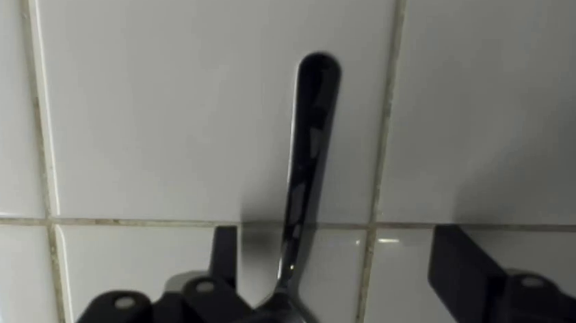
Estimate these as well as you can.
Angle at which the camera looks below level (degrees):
72
